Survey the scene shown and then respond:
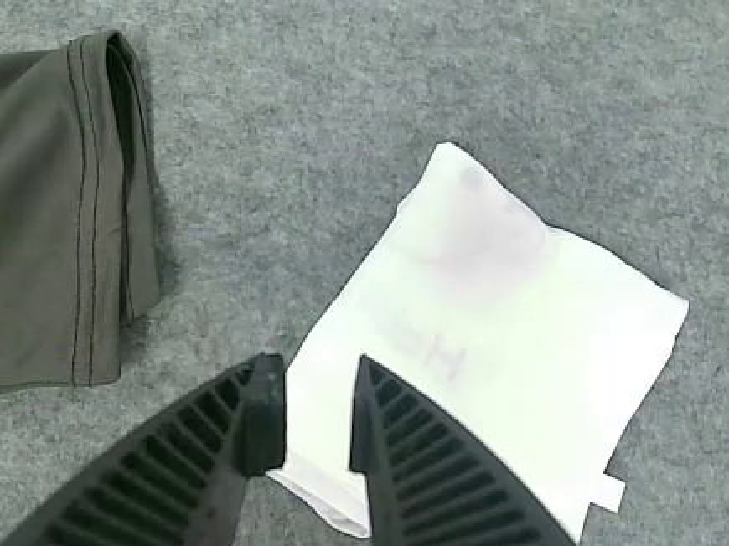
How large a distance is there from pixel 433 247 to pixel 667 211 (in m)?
0.138

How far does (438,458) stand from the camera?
106mm

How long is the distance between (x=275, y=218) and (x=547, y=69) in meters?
0.168

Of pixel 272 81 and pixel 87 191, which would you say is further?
pixel 272 81

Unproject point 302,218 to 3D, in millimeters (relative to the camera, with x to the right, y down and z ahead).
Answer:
(-29, -26, 356)

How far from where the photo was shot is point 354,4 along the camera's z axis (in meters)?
0.385

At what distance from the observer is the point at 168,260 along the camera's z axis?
33.8 centimetres

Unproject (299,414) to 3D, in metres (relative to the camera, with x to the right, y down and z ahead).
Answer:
(-0.028, 0.060, 0.320)

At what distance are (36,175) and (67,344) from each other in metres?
0.075

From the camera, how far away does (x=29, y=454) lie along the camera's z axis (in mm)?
310

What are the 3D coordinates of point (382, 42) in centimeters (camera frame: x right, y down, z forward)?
(0.9, -11.8, 38.4)

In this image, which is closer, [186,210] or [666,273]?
[186,210]

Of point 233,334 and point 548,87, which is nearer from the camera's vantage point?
point 233,334

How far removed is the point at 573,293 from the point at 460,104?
112mm

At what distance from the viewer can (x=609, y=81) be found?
40.8 cm

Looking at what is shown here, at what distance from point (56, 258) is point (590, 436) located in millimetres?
245

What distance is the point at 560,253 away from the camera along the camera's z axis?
14.38 inches

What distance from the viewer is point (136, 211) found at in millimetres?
327

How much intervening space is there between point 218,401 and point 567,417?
25.5 cm

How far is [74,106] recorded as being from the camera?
0.324 m

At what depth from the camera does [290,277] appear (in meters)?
0.349
